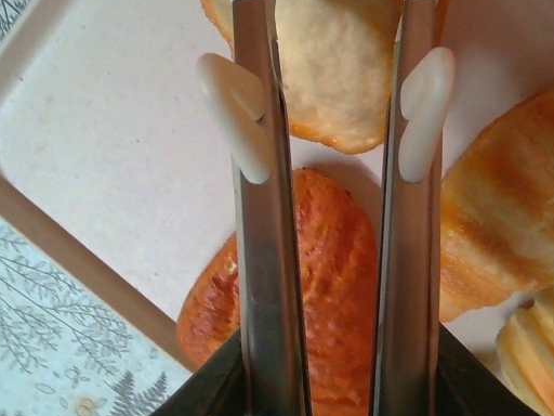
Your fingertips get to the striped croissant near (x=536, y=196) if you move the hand 0.071 m to the right, 0.006 m up and 0.062 m forward.
